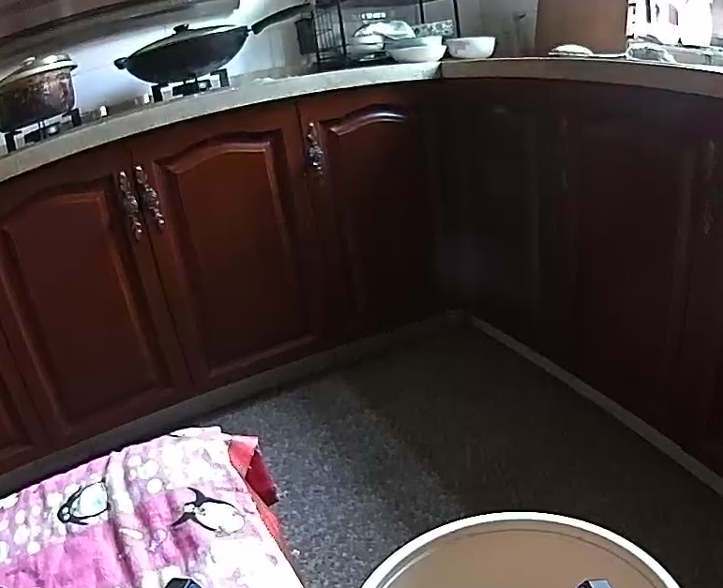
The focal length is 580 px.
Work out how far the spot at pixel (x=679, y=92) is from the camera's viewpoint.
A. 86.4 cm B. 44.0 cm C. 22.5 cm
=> A
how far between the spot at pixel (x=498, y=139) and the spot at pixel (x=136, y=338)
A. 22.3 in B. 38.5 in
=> B
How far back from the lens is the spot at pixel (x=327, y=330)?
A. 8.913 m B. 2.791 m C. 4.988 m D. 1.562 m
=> D
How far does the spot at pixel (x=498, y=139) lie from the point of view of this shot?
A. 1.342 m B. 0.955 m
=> A
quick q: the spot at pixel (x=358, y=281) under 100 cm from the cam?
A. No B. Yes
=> A
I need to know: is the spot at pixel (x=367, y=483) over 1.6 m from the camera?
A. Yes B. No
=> B
